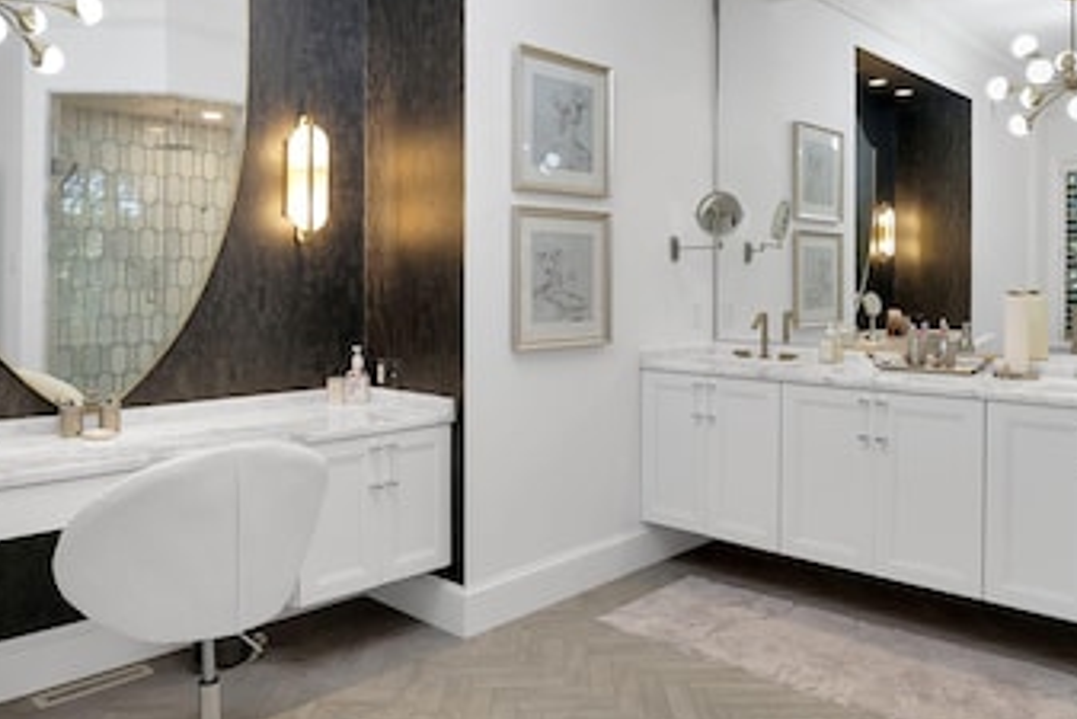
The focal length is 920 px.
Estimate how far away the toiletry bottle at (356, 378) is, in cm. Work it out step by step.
Edges: (354, 344), (359, 404)
Real size ≈ 23.5 cm
Size in pixels = sqrt((359 - 354)^2 + (404 - 344)^2) = 60 px
Distance = focal length * real size / size in pixels = 920 * 23.5 / 60 = 360.3 cm
